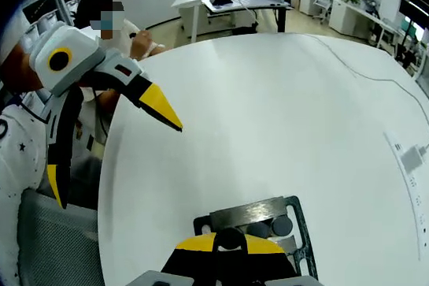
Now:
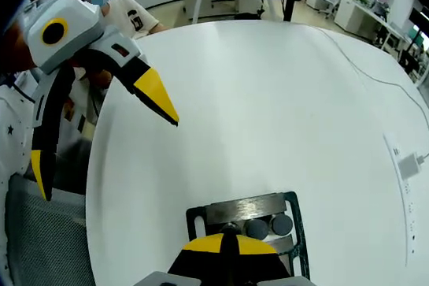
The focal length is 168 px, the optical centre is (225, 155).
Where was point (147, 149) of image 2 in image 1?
[155, 163]
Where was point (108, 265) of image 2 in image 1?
[118, 273]
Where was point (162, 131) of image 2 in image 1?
[168, 142]
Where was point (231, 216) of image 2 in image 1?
[234, 221]
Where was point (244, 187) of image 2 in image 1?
[248, 193]
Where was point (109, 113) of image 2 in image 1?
[118, 128]
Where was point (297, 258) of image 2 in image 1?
[303, 259]
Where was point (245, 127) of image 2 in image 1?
[246, 137]
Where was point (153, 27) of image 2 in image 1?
[153, 49]
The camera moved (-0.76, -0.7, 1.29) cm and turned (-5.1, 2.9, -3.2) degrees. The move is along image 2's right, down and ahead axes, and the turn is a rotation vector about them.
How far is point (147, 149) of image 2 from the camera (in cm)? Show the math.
In image 1: (155, 163)
Lens distortion: too large to triangulate
Depth ≈ 22.7 cm
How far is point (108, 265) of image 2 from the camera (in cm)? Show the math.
In image 1: (118, 273)
Lens distortion: too large to triangulate
Depth ≈ 15.9 cm
